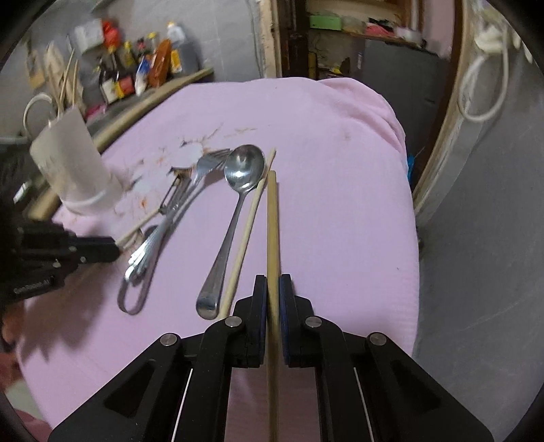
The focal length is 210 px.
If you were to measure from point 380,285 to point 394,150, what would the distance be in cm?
17.1

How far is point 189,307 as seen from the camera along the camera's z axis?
129 mm

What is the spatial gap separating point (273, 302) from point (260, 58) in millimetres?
780

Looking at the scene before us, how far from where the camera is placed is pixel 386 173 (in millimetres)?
183

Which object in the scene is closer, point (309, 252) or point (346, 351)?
point (346, 351)

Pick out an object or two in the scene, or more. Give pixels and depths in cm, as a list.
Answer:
- pink-covered table (340, 204): 16.6 cm
- spoon (238, 190): 18.8 cm
- darker chopstick (272, 218): 16.0 cm

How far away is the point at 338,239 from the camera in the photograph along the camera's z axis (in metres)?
0.147

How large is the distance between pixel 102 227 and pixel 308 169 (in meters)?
0.232

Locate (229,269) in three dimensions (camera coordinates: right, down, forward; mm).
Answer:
(-28, 30, 143)

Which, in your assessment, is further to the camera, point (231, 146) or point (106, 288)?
point (231, 146)

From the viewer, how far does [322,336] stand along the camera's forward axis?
0.231 feet

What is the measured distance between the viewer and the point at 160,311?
0.128m

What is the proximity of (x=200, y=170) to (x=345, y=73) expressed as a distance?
5.125 ft

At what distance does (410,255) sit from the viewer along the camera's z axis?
132 millimetres

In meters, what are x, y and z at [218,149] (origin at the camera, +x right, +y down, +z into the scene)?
(-0.061, -0.094, 0.234)

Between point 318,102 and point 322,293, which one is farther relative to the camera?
point 318,102

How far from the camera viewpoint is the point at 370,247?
0.458 ft

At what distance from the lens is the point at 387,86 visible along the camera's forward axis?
0.737m
